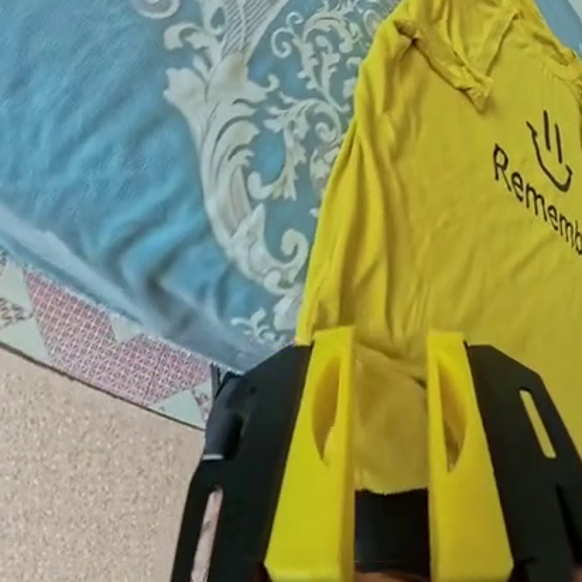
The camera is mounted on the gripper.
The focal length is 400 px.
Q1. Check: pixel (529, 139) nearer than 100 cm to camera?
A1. Yep

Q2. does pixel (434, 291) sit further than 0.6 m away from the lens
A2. Nope

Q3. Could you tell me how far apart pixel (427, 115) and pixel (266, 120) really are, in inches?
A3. 7.8 in

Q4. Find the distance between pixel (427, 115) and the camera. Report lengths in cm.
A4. 39.1 cm

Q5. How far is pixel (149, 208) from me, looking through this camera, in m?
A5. 0.250 m

